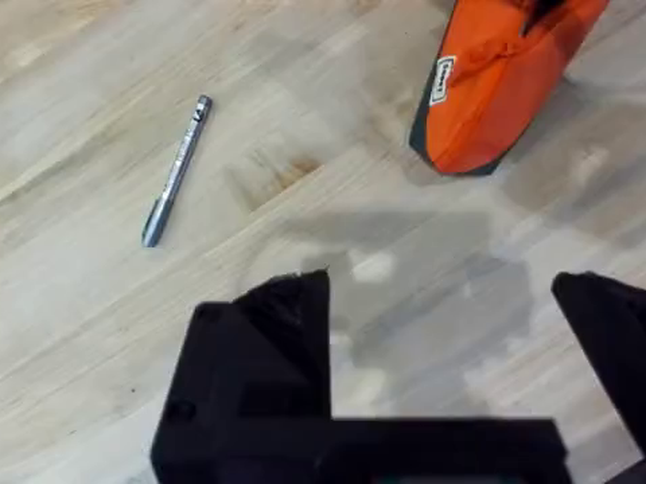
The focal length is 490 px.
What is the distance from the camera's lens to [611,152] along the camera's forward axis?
0.415 metres

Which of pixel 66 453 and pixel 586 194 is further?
pixel 66 453

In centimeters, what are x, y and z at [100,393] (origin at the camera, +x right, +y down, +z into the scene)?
(-20.0, 13.6, 44.3)

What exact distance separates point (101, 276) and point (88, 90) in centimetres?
17.0

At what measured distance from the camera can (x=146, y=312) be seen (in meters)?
0.442

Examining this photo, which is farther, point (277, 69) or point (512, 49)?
point (277, 69)

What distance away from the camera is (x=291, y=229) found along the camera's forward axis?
434mm

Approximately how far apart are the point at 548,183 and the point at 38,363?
0.480 metres

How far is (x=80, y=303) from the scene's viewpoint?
1.465 ft

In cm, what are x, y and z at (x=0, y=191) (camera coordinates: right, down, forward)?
(-29.6, -4.6, 45.5)

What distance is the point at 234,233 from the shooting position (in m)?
0.438

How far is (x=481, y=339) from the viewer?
41.9 centimetres

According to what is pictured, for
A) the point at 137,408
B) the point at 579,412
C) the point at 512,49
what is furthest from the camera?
the point at 137,408

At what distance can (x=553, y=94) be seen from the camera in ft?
1.377

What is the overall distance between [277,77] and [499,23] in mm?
192

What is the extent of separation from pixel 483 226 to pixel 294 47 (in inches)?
9.05

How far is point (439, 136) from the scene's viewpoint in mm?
380
